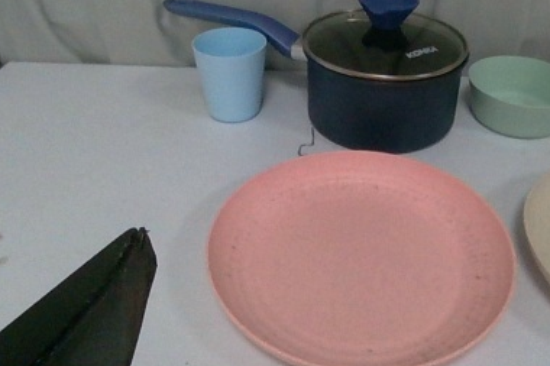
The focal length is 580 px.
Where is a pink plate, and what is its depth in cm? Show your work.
Position in the image: (361, 264)
Edges: (209, 265), (514, 265)
Apparent size = 514 - 209 = 305 px
Physical size ~ 22.2 cm
Distance from the camera = focal length * physical size / apparent size = 580 * 22.2 / 305 = 42.2 cm
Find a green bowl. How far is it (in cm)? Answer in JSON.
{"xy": [534, 93], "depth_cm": 66.6}
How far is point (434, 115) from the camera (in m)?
0.569
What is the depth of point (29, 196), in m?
0.517
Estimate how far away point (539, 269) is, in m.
0.449
